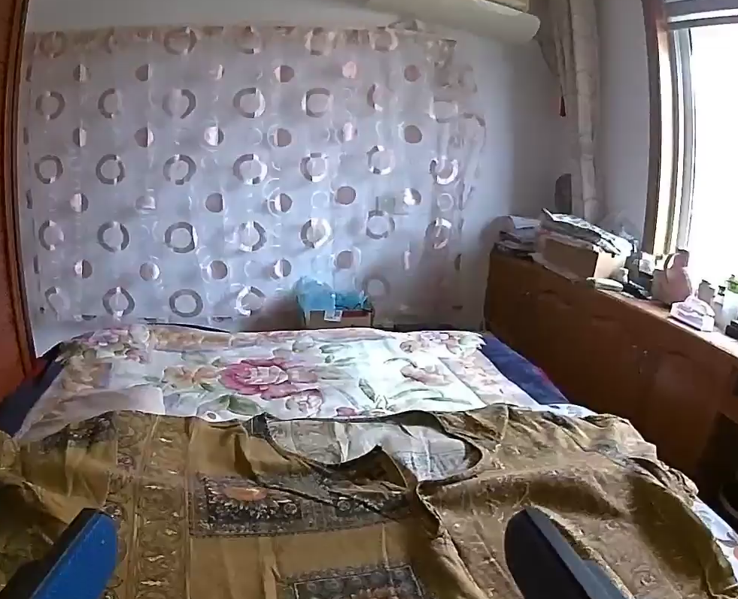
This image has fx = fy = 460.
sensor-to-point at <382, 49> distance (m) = 2.02
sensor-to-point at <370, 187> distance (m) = 2.17
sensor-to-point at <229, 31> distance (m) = 1.81
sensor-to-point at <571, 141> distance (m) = 2.18
